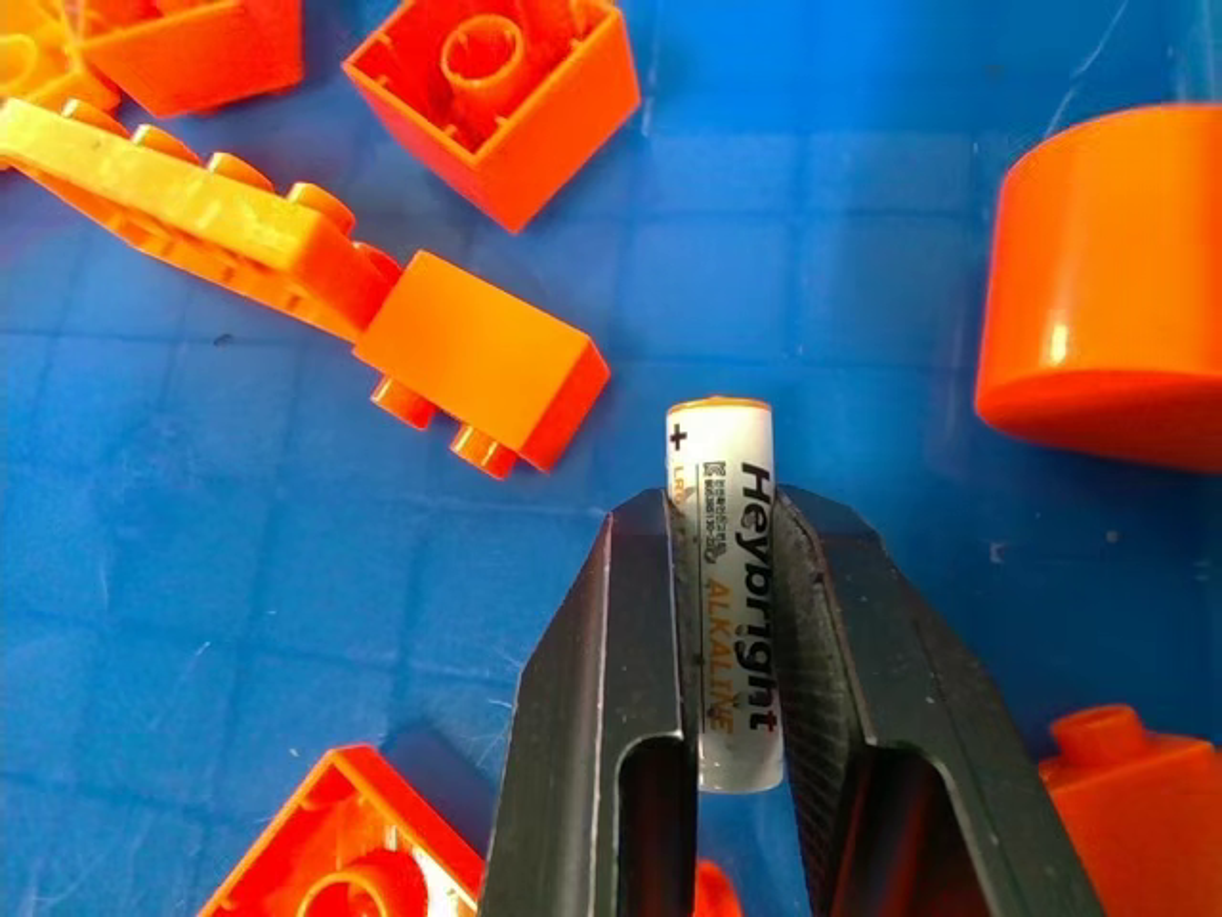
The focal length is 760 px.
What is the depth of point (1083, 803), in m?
0.08
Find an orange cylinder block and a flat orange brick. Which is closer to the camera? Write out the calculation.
Orange cylinder block: at (1106, 306), depth ≈ 8.0 cm
Flat orange brick: at (478, 363), depth ≈ 11.7 cm
Comparison: 8.0 < 11.7
Answer: orange cylinder block
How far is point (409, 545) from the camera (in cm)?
12.9
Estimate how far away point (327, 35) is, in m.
0.16
